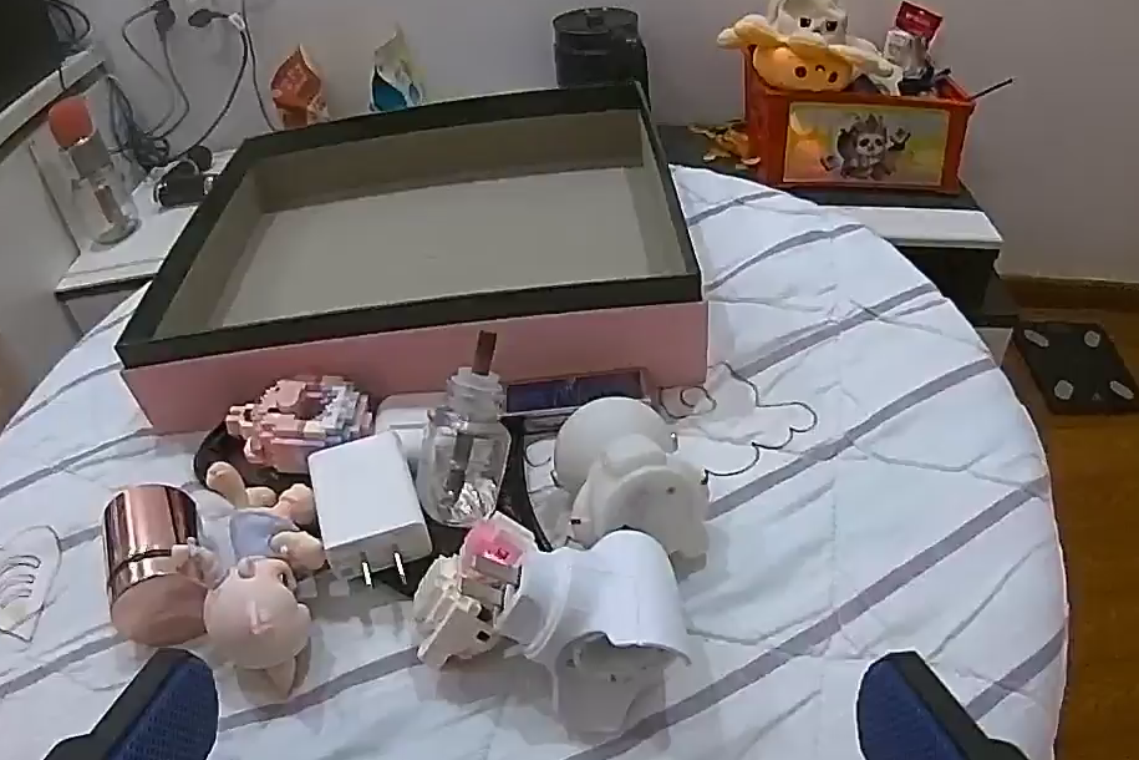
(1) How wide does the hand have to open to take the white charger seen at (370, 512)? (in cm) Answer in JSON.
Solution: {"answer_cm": 4.0}
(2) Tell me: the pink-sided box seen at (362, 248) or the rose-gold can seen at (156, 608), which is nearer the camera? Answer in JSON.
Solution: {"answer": "rose-gold can"}
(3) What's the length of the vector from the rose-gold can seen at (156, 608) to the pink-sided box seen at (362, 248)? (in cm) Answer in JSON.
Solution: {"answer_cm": 27.1}
